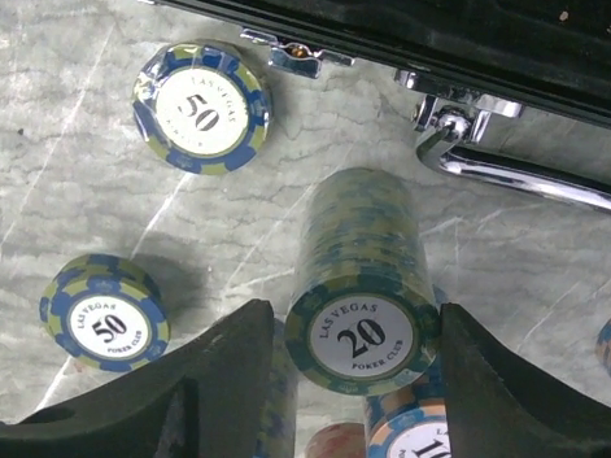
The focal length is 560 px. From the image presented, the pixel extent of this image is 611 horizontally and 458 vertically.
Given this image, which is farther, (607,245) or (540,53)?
(607,245)

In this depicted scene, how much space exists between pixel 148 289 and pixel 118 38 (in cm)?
8.1

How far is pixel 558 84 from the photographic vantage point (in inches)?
5.36

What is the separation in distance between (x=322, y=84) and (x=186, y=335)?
0.374ft

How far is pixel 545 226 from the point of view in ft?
0.645

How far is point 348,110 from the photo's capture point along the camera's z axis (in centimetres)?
18.3

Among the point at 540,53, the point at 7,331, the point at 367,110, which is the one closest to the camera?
the point at 540,53

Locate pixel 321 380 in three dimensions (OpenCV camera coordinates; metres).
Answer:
(0.004, 0.040, 0.148)

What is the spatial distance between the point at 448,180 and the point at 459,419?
0.107m

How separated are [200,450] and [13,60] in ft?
0.482

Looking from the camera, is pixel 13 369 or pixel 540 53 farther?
pixel 13 369

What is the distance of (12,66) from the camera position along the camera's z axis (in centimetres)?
18.5

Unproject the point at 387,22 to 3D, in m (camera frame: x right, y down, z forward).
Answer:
(0.020, -0.049, 0.133)

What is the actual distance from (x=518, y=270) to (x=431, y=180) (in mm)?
51

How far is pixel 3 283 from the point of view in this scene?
8.80 inches

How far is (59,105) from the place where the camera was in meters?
0.190

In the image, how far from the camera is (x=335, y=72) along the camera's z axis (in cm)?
17.7

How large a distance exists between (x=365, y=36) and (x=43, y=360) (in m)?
0.188

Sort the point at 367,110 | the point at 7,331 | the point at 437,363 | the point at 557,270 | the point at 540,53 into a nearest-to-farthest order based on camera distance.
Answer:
1. the point at 540,53
2. the point at 437,363
3. the point at 367,110
4. the point at 557,270
5. the point at 7,331

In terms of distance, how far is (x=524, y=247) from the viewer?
0.201 metres

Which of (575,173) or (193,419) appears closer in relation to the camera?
(193,419)

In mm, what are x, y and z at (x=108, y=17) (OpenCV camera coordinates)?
(-58, -63, 176)

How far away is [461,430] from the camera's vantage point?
98mm
